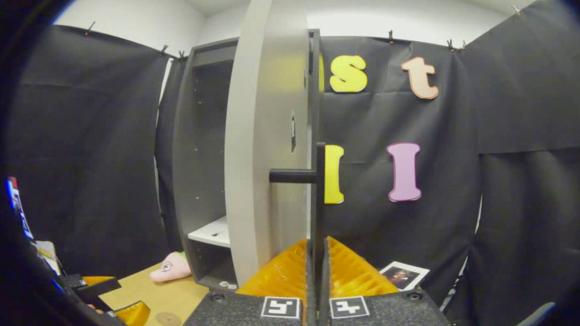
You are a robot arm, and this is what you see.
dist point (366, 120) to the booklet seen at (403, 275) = 81.8 centimeters
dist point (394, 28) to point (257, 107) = 141.4 centimeters
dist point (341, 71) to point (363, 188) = 69.7 centimeters
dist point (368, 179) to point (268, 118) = 90.4 centimeters
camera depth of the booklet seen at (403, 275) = 59.2 centimeters
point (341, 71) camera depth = 98.1 centimeters
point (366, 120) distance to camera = 95.5 centimeters
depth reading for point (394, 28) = 93.4 centimeters
